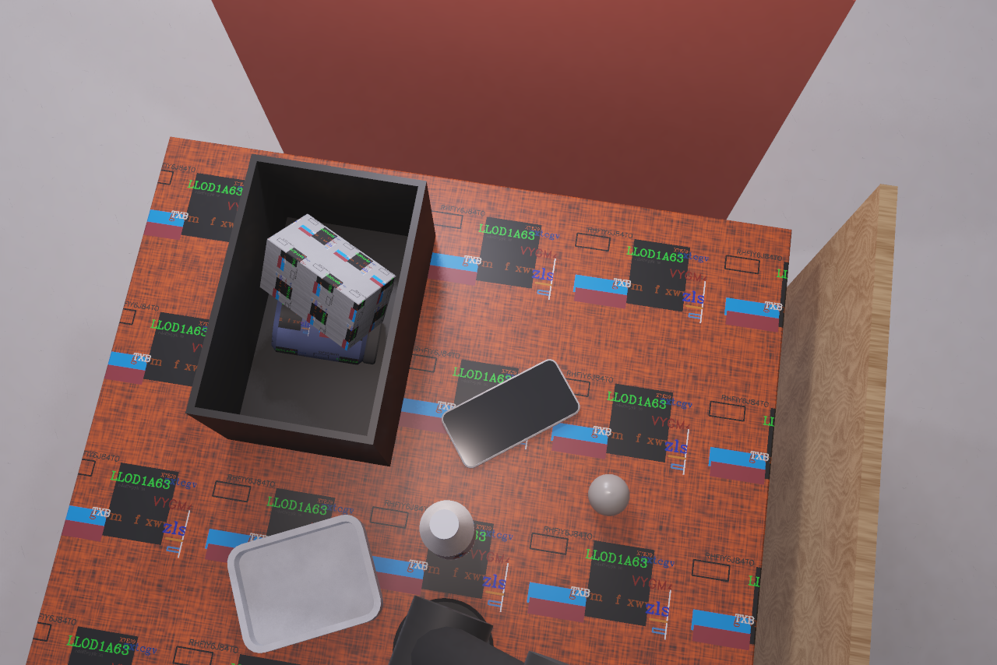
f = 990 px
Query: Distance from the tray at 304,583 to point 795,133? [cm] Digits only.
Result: 152.9
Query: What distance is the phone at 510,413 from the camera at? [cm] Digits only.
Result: 120.3
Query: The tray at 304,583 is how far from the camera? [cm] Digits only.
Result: 115.5
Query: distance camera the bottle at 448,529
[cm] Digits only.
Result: 101.7
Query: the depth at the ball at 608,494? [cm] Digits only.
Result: 113.7
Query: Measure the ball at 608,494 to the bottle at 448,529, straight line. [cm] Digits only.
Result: 21.5
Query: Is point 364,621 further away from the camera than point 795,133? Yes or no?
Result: no
